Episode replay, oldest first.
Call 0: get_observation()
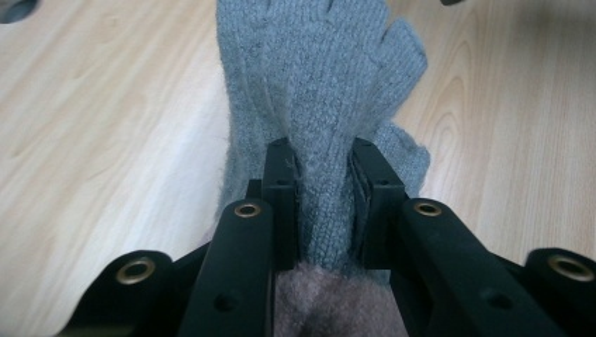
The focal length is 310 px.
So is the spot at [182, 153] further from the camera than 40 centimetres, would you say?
no
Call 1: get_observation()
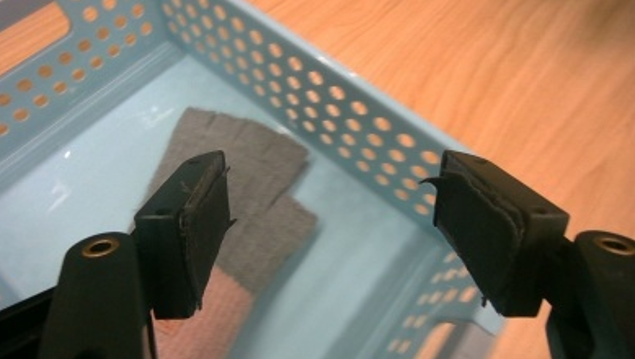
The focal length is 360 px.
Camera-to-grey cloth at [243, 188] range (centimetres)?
21.8 centimetres
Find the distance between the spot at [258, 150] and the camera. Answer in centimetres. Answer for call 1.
23.2 centimetres
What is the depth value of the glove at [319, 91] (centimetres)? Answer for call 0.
10.3 centimetres
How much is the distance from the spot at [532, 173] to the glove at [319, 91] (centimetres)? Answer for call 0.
21.2 centimetres
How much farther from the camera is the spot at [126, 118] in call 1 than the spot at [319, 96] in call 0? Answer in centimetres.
15.7 centimetres
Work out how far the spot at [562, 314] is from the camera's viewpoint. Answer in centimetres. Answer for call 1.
6.8 centimetres
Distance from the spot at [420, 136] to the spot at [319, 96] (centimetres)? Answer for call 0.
16.0 centimetres
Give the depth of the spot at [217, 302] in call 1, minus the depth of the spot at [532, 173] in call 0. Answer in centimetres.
-5.3 centimetres
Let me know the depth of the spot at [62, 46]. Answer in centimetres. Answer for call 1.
22.8 centimetres
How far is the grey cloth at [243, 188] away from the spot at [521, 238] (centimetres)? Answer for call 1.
16.9 centimetres
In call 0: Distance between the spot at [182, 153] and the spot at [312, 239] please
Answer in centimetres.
16.9 centimetres
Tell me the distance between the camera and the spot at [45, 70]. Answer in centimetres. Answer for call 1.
22.7 centimetres
